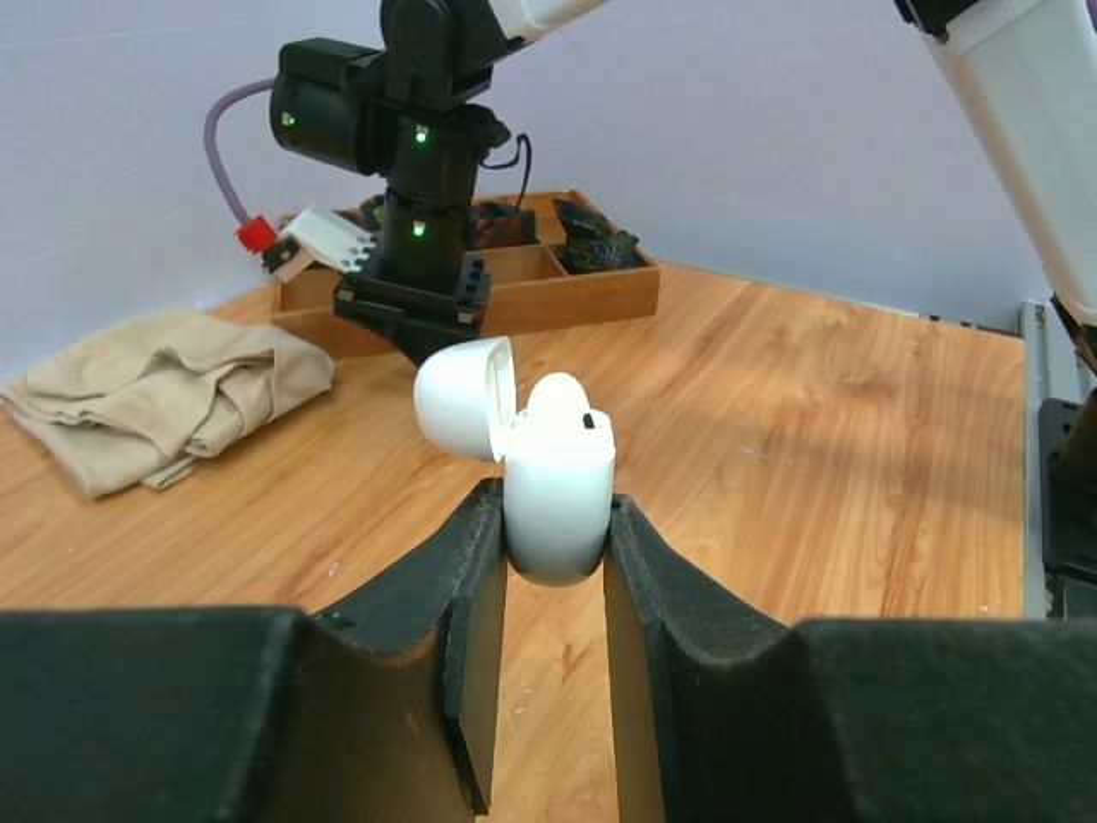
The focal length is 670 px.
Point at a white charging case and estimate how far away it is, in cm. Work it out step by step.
Location: (557, 462)
Edge pixels: (461, 345), (603, 553)
Size in the image = sqrt((603 - 461)^2 + (553 - 345)^2) = 252 px
Actual size ≈ 4.6 cm
Depth = focal length * actual size / size in the image = 670 * 4.6 / 252 = 12.2 cm
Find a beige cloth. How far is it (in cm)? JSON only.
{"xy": [161, 390], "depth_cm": 46.4}
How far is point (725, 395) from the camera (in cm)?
54.2
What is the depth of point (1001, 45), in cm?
30.2
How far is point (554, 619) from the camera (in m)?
0.360
